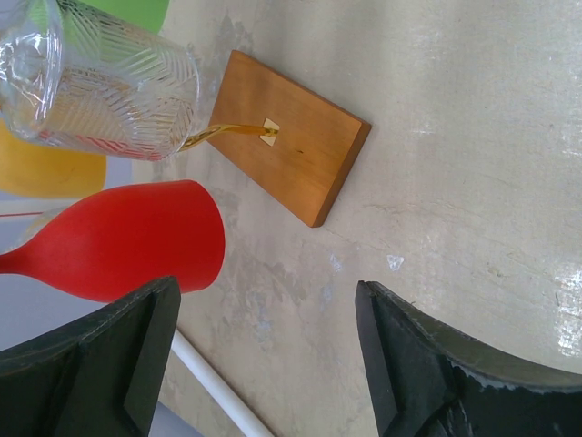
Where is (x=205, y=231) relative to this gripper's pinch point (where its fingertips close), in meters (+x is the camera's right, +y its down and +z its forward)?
(-0.047, -0.017, 0.112)

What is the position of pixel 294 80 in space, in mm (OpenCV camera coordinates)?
(3, -150, 427)

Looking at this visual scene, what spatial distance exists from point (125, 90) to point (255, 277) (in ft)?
1.161

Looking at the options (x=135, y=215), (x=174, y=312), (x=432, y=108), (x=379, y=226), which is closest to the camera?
(x=174, y=312)

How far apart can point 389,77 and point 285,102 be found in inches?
4.53

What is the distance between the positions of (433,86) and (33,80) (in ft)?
0.969

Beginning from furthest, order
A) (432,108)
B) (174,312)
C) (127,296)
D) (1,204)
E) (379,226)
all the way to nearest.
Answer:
(1,204) > (379,226) > (432,108) > (174,312) > (127,296)

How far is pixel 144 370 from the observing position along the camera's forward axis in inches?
4.55

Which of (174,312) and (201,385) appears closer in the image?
(174,312)

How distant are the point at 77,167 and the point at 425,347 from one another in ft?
1.174

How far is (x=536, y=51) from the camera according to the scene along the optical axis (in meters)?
0.286

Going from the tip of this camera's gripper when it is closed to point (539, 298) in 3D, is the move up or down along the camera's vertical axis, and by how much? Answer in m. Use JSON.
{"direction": "down", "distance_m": 0.035}

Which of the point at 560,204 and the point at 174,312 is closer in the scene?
the point at 174,312

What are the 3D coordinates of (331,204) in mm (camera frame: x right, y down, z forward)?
(42, -15, 411)

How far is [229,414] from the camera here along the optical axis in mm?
516

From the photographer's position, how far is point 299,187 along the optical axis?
16.45 inches

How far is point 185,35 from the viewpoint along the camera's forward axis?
56.5 cm

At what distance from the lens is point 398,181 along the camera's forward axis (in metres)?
0.364

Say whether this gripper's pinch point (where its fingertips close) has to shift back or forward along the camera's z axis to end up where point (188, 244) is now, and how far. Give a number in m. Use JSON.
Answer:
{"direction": "forward", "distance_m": 0.105}

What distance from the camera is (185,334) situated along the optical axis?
2.026ft

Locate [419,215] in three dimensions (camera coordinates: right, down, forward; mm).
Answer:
(116, -3, 354)

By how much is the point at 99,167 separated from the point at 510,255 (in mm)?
369

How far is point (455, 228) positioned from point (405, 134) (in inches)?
3.77

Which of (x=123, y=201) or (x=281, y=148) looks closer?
(x=123, y=201)

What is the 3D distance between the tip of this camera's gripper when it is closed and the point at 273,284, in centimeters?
33.9

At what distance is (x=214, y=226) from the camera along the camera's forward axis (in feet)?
0.868

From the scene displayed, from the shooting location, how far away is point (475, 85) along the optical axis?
12.41 inches
